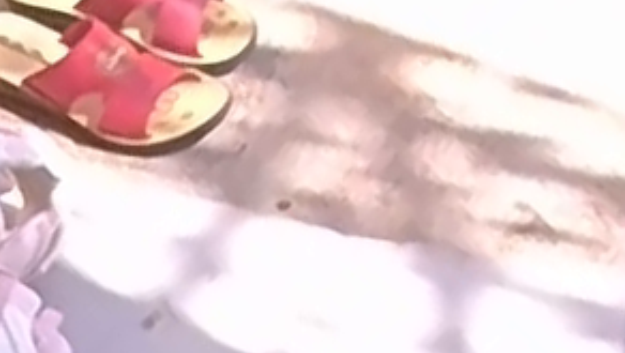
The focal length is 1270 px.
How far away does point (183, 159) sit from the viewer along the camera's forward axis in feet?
3.276

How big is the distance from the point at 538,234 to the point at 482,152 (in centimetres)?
8.6

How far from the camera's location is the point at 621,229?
95.9cm

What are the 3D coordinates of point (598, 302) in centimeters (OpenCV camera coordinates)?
(20.4, 9.0, 91.4)

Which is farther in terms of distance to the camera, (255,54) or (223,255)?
(255,54)

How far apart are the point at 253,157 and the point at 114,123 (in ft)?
0.367

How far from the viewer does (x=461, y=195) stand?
0.986 m

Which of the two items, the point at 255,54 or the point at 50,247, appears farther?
the point at 255,54

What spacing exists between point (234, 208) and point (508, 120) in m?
0.235

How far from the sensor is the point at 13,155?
0.840 meters

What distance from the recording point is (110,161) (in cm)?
100.0

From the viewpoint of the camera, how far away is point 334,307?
0.912m

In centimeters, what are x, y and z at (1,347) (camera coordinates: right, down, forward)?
(-18.9, 10.4, 77.2)

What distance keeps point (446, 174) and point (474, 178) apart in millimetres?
22

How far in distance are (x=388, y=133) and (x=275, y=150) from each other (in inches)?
3.68

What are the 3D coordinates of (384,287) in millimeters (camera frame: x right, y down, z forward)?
(52, 80, 920)

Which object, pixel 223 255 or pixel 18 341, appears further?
pixel 223 255

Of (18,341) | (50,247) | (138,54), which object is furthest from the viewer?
(138,54)

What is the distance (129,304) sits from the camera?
91.7cm

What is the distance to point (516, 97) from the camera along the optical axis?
1.037 meters

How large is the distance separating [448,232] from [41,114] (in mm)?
339

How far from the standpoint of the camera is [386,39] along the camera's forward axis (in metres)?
1.078

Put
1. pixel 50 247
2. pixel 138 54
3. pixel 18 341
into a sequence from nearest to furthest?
pixel 18 341
pixel 50 247
pixel 138 54
